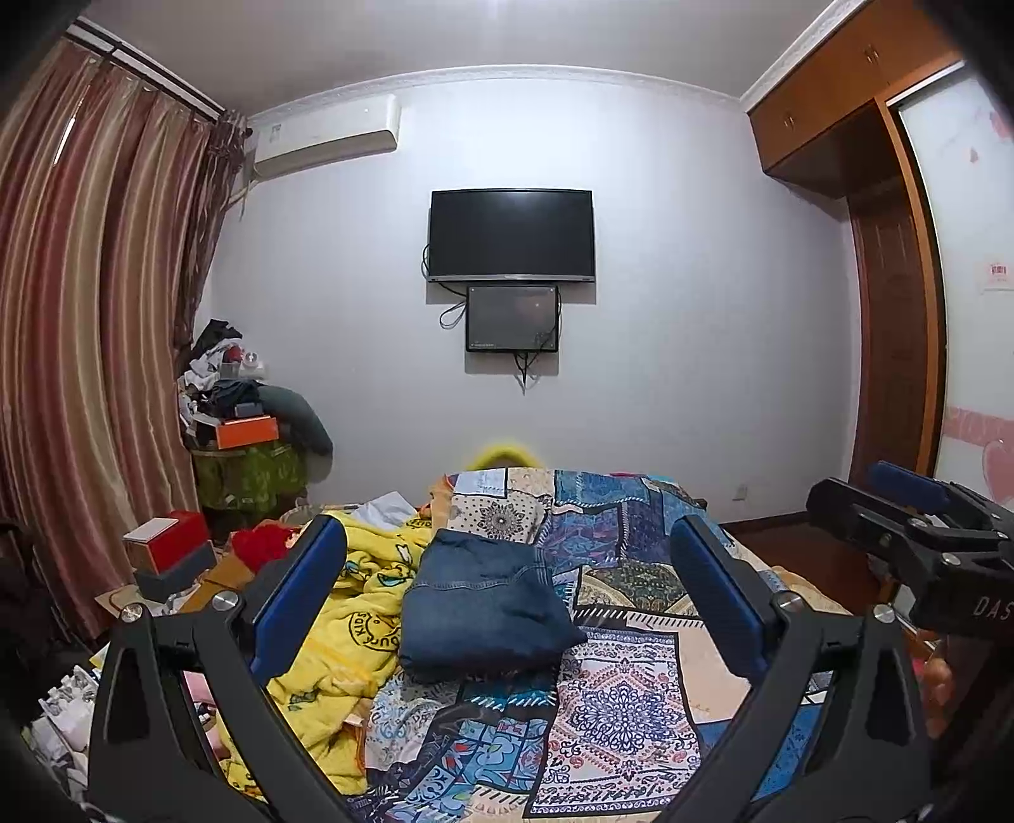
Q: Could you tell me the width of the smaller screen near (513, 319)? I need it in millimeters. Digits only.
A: 383
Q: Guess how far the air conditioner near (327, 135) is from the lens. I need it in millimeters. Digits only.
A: 1390
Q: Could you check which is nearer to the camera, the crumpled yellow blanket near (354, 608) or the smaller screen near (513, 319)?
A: crumpled yellow blanket
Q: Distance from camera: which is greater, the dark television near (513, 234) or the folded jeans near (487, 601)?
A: dark television
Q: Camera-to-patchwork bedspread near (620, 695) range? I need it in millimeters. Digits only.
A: 364
